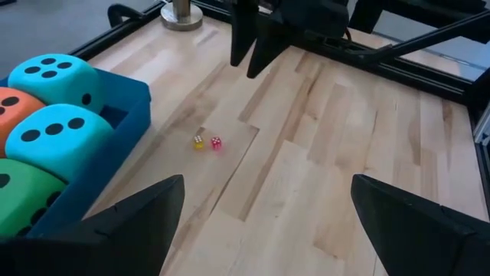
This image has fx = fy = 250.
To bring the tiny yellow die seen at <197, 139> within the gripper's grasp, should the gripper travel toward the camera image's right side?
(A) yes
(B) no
B
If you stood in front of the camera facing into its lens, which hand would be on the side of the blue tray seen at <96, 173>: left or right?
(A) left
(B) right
B
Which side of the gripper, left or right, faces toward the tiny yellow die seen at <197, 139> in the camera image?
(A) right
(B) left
B
